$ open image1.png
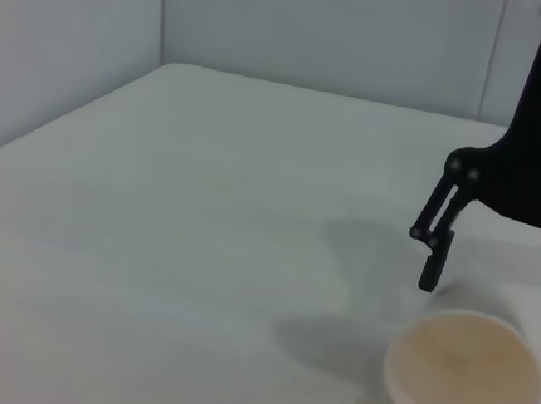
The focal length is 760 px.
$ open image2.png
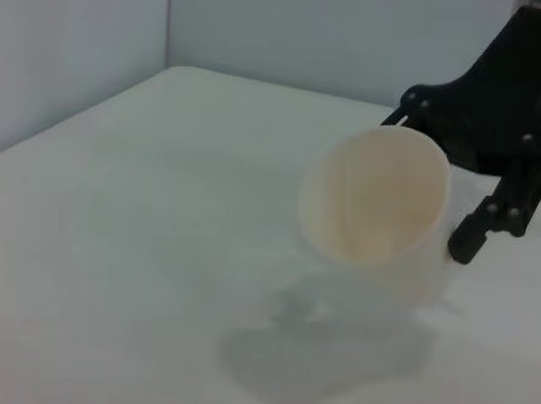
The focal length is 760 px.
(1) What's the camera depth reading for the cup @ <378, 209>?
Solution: Roughly 0.378 m.
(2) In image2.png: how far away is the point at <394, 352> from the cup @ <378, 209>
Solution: Roughly 0.108 m in a straight line.
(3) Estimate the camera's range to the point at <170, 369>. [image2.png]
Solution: Approximately 0.399 m.
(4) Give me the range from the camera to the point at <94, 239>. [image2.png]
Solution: 0.516 m from the camera.
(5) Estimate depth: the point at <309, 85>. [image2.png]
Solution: It's 0.903 m away.
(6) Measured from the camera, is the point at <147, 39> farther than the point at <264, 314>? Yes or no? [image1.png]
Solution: yes
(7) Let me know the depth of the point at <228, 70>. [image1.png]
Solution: It's 0.942 m away.
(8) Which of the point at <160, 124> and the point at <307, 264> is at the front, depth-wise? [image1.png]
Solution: The point at <307, 264> is closest.
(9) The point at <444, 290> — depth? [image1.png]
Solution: It's about 0.530 m away.
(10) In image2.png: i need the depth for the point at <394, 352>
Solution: Looks like 0.445 m.
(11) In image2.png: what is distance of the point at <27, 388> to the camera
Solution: Its depth is about 0.371 m.
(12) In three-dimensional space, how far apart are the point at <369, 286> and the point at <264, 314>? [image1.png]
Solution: I get 0.087 m.
